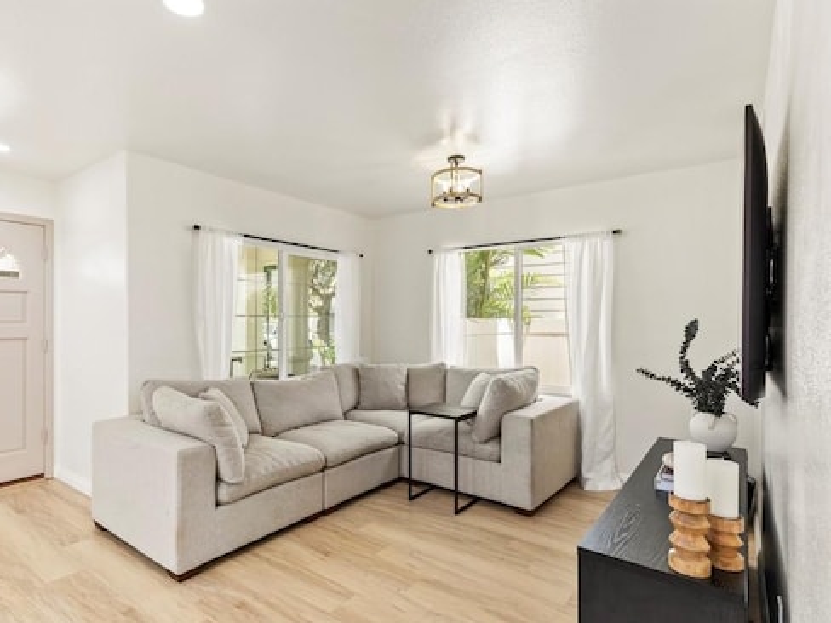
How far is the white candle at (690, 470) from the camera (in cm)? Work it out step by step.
Opposite edges: (690, 440), (690, 501)
Actual span ≈ 15.3 cm
Apparent span = 501 − 440 = 61 px
Focal length ≈ 490 px
Depth = focal length × actual span / apparent span = 490 × 15.3 / 61 = 122.9 cm
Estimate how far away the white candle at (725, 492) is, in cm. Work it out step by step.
Opposite edges: (722, 458), (725, 518)
Actual span ≈ 16.1 cm
Apparent span = √((725 − 722)² + (518 − 458)²) = 60 px
Depth = focal length × actual span / apparent span = 490 × 16.1 / 60 = 131.5 cm
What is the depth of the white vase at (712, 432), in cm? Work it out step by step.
Opposite edges: (688, 431), (738, 431)
Actual span ≈ 24.5 cm
Apparent span = 738 − 688 = 50 px
Depth = focal length × actual span / apparent span = 490 × 24.5 / 50 = 240.1 cm
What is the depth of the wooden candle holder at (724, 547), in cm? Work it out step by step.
Opposite edges: (725, 517), (728, 572)
Actual span ≈ 14.1 cm
Apparent span = √((728 − 725)² + (572 − 517)²) = 55 px
Depth = focal length × actual span / apparent span = 490 × 14.1 / 55 = 125.6 cm
